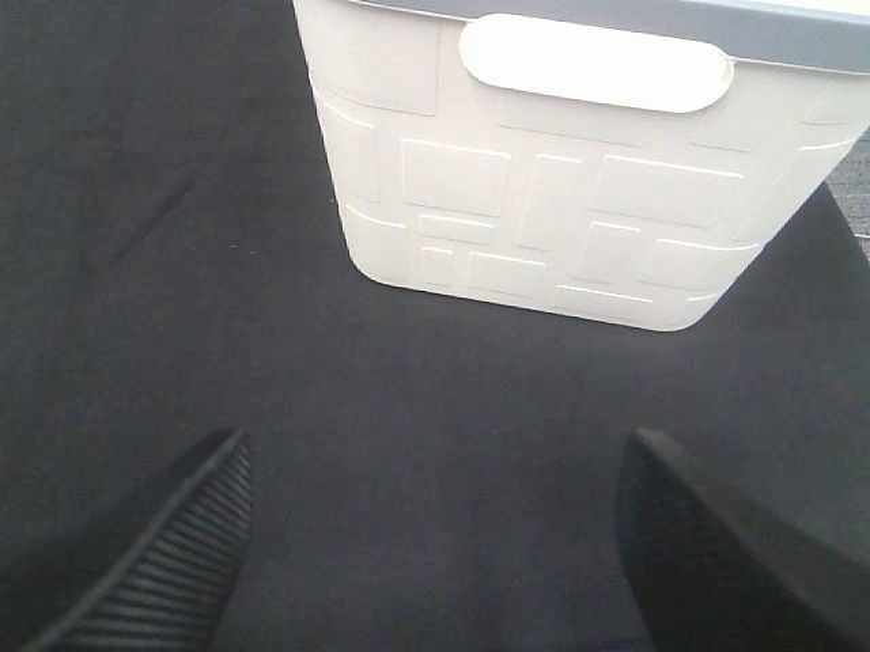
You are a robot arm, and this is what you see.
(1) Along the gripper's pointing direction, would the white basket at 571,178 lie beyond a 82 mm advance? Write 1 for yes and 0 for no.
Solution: 1
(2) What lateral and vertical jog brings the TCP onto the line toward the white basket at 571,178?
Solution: Right by 61 mm; up by 19 mm
